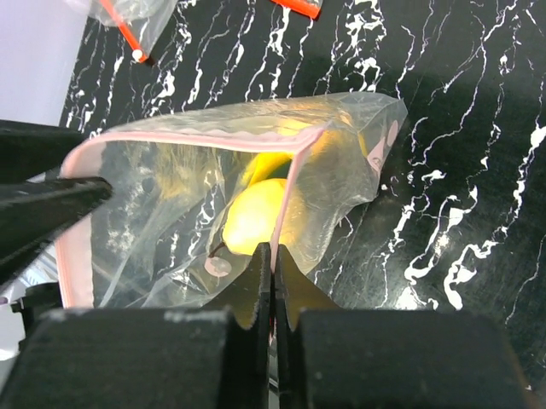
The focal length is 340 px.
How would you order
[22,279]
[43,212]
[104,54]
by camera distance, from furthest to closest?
[22,279] → [104,54] → [43,212]

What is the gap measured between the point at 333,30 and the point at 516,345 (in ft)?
1.321

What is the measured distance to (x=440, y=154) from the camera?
1.178 feet

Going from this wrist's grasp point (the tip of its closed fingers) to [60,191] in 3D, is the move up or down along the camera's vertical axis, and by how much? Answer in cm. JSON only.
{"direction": "up", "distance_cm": 2.6}

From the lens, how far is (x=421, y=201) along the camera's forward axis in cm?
36.6

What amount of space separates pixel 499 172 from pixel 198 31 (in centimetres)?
44.2

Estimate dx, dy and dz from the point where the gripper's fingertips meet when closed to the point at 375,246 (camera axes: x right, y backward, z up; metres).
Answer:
(0.117, -0.237, -0.025)

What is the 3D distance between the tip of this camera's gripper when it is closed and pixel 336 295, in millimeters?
279

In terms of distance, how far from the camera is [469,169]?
0.347 meters

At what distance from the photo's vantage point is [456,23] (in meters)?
0.354

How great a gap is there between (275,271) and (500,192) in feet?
1.056

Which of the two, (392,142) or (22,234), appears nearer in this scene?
(22,234)

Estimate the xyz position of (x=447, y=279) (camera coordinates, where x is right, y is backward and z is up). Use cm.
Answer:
(18.3, -35.4, -7.7)

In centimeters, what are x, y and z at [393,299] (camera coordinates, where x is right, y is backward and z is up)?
(13.3, -37.6, -10.3)

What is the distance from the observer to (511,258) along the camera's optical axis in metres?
0.331

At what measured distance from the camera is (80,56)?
605 mm

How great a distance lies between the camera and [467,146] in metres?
0.349

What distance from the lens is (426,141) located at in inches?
14.39

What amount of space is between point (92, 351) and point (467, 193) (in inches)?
15.18

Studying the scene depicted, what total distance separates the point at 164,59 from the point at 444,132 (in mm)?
423

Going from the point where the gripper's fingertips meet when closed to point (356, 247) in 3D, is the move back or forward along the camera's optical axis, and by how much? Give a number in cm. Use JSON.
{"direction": "forward", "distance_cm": 24.6}

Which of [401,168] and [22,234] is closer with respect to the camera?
[22,234]

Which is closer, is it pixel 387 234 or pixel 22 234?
pixel 22 234

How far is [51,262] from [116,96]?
1.083 feet

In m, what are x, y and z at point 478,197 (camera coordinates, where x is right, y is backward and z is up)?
(0.210, -0.344, 0.011)

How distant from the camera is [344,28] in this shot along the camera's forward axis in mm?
405

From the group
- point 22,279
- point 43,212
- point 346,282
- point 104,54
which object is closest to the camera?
point 43,212
